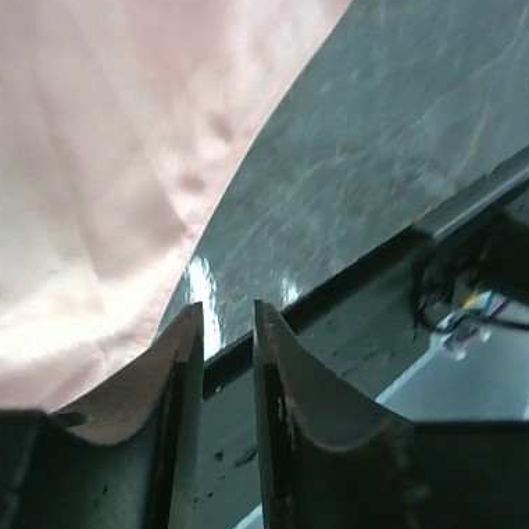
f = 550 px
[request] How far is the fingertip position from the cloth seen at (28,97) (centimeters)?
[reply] About 9.0 centimeters
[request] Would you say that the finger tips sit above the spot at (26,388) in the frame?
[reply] Yes
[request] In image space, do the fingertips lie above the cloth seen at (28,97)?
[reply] No
